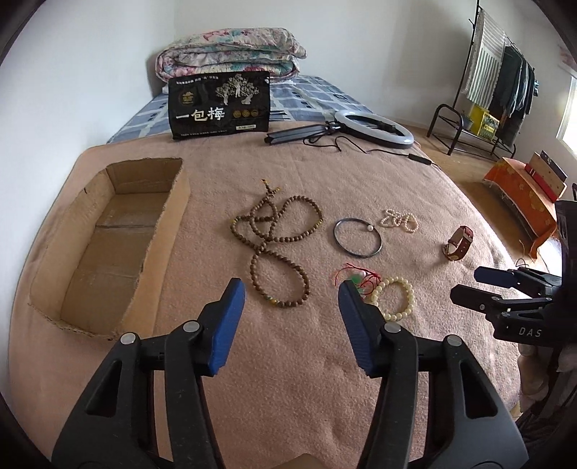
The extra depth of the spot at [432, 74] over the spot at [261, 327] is 115.1 centimetres.
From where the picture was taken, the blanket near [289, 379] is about 16.9 centimetres away.
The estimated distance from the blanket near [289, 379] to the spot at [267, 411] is 3.8 centimetres.
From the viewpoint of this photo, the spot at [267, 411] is 14.6 centimetres away.
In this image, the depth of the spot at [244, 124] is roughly 46.6 centimetres.
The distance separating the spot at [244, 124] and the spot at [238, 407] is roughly 51.2 centimetres.
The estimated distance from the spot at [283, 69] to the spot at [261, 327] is 115.0 centimetres.
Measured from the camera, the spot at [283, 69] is 92.3 centimetres away.
